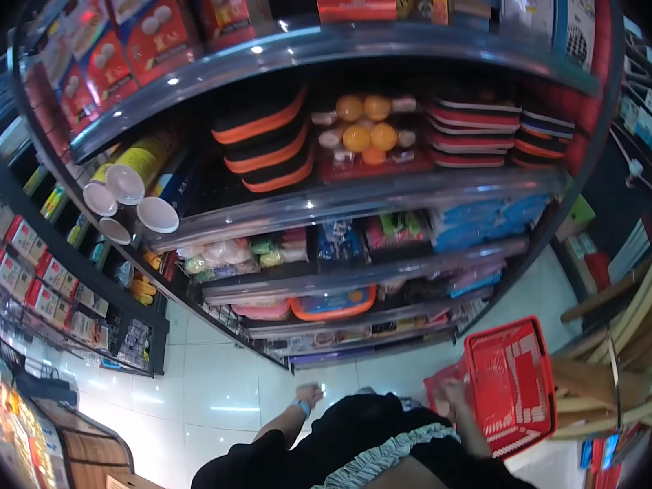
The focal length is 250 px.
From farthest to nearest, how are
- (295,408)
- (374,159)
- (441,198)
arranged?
(295,408)
(441,198)
(374,159)

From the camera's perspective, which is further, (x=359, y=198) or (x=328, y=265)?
(x=328, y=265)

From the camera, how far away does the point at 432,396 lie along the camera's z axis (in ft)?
3.38

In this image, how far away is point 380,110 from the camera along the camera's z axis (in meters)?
0.31

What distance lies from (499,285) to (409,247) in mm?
498

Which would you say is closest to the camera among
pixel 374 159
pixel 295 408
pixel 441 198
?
pixel 374 159

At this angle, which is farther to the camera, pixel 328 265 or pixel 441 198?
pixel 328 265

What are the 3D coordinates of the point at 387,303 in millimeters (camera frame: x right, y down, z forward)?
(215, 205, 838)

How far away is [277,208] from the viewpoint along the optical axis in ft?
1.29

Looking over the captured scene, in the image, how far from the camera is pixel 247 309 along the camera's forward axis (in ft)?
2.42

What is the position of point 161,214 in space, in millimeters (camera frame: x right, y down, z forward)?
(-226, -41, 290)

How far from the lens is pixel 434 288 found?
71.0 centimetres

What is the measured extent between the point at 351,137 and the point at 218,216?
0.25 meters

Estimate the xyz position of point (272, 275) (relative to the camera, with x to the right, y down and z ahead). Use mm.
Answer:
(-130, 76, 601)

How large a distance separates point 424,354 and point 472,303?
0.62 meters

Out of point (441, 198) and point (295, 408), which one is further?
point (295, 408)

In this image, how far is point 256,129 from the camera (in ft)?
0.91

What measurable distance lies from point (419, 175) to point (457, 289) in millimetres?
508

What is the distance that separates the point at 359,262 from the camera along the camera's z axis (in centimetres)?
57.7

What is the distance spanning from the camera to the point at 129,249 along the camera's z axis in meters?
0.39

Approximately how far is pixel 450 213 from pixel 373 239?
194 mm

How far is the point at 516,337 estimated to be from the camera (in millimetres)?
714

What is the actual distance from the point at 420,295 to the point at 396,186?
465 mm
